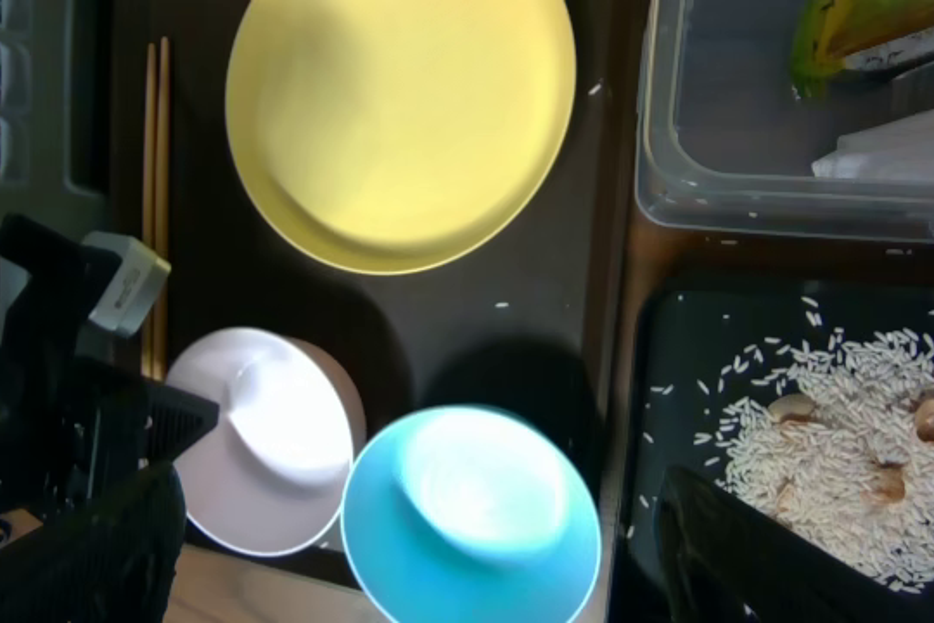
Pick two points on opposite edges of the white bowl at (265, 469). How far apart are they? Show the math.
Physical span ≈ 12.4 cm
Opposite edges: (260, 332), (279, 554)
Span in the image = √((279 - 260)² + (554 - 332)²) = 223 px
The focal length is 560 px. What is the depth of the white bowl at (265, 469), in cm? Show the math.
Depth = focal length · physical span / span in the image = 560 · 12.4 / 223 = 31.1 cm
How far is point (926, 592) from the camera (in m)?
0.237
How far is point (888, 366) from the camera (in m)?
0.239
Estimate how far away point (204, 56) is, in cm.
33.2
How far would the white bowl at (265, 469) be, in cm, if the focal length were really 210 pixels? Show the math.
Depth = focal length · physical span / span in the image = 210 · 12.4 / 223 = 11.7 cm
